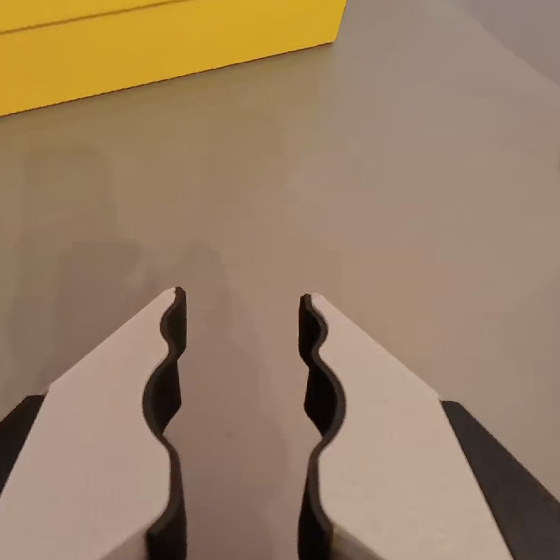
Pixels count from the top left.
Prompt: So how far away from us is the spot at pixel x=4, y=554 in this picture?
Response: Looks like 2.3in.

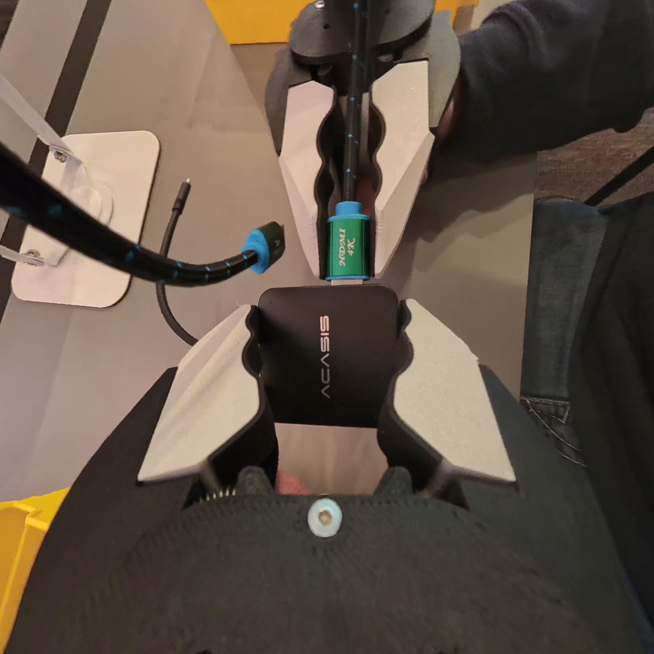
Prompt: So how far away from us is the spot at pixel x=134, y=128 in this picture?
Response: Looks like 13.8in.

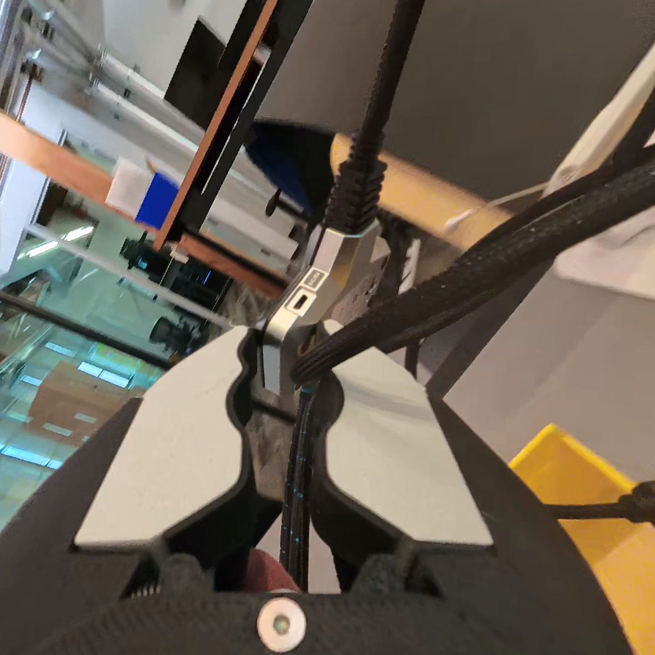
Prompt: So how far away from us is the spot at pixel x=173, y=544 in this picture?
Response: Looks like 2.3in.

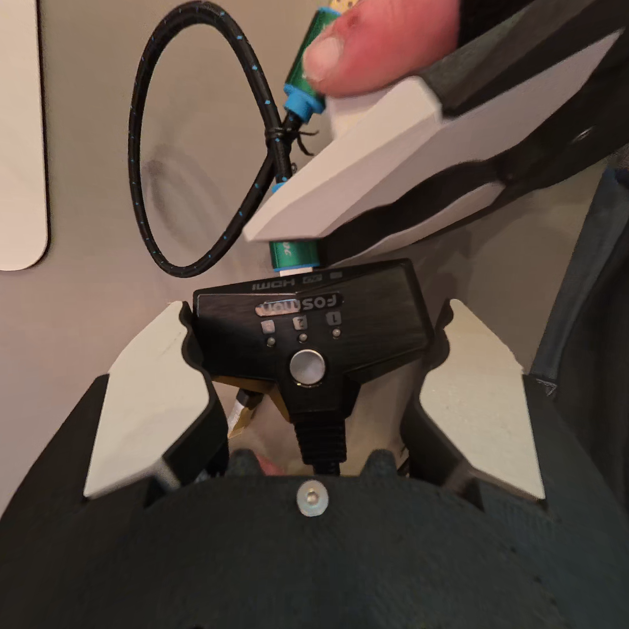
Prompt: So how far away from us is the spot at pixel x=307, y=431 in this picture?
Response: Looks like 4.5in.

